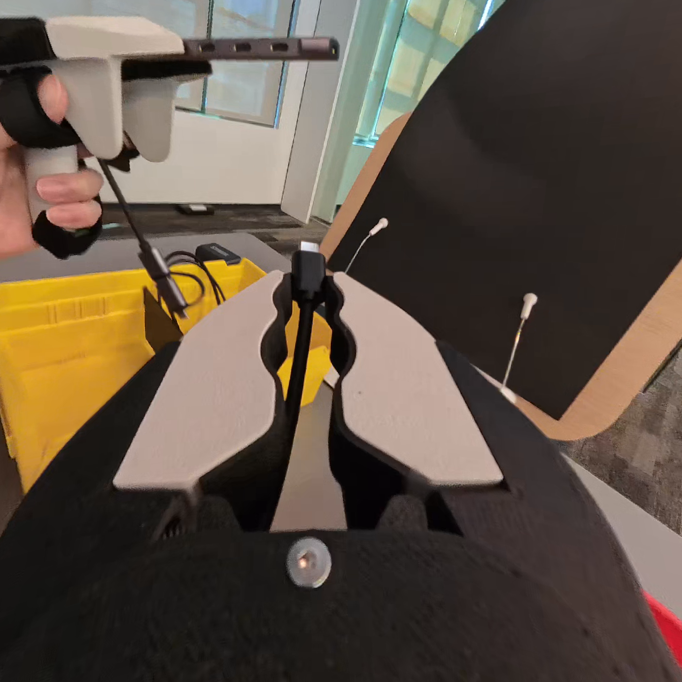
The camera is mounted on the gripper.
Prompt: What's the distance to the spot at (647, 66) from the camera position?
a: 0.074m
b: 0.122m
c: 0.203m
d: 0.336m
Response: d

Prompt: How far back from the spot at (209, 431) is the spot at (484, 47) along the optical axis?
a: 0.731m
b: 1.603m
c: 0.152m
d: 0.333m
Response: d

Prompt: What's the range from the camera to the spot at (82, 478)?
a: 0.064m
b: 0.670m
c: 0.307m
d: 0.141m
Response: a

